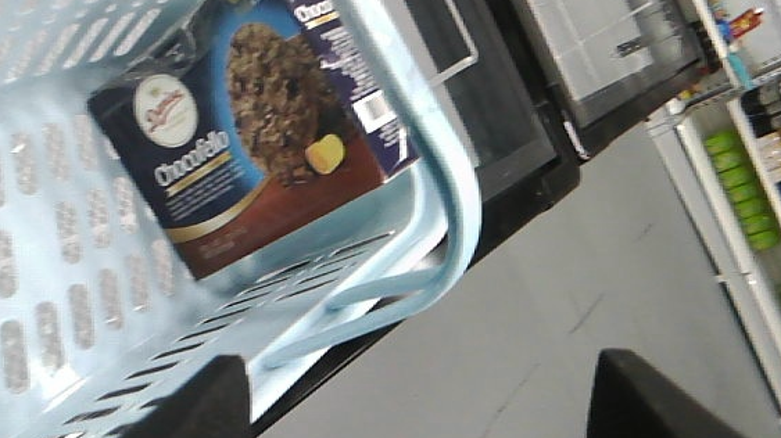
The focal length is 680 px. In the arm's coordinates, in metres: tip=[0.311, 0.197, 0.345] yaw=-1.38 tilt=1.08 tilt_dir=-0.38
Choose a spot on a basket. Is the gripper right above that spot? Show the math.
Basket: pixel (462, 203)
Where the gripper would land: below the image
Gap right in the image ≈ 0.044 m
Gap up in the image ≈ 0.066 m
Image right, in the arm's axes = (cos(yaw), sin(yaw)) = (cos(-1.38), sin(-1.38)) = (0.190, -0.982)
Image up, in the arm's axes = (-sin(yaw), cos(yaw)) = (0.982, 0.190)
Move = gap right × image right + gap up × image up = 0.044 × (0.190, -0.982) + 0.066 × (0.982, 0.190) = (0.073, -0.031) m
New position = tip + move = (0.311, 0.197) + (0.073, -0.031) = (0.384, 0.166) m
Distance to move = √(0.073² + (-0.031)²) = 0.079 m
Lined up (within 0.02 m)? 0.079 ≥ 0.02, so no
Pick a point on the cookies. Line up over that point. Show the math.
Cookies: pixel (247, 132)
Where the gripper would land: below the image
Gap right in the image ≈ 0.061 m
Gap up in the image ≈ 0.169 m
Image right, in the arm's axes = (cos(yaw), sin(yaw)) = (cos(-1.38), sin(-1.38)) = (0.190, -0.982)
Image up, in the arm's axes = (-sin(yaw), cos(yaw)) = (0.982, 0.190)
Move = gap right × image right + gap up × image up = 0.061 × (0.190, -0.982) + 0.169 × (0.982, 0.190) = (0.178, -0.028) m
New position = tip + move = (0.311, 0.197) + (0.178, -0.028) = (0.489, 0.169) m
Distance to move = √(0.178² + (-0.028)²) = 0.180 m
Lined up before moving (within 0.02 m)? 0.180 ≥ 0.02, so no
